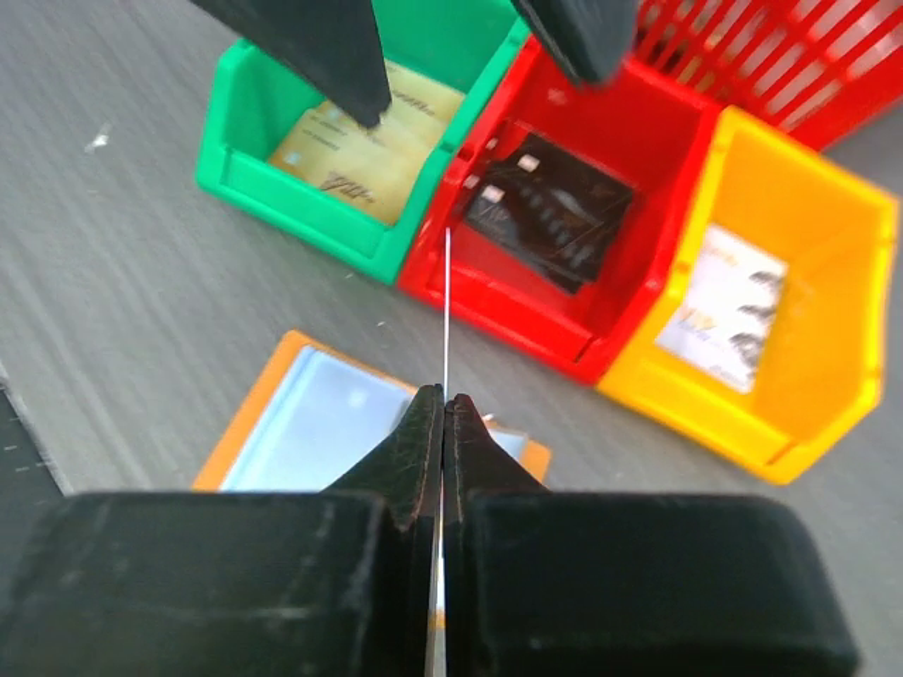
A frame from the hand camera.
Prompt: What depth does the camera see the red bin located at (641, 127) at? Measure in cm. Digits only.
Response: 34.3

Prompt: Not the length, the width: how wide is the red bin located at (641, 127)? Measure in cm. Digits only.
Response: 11.6

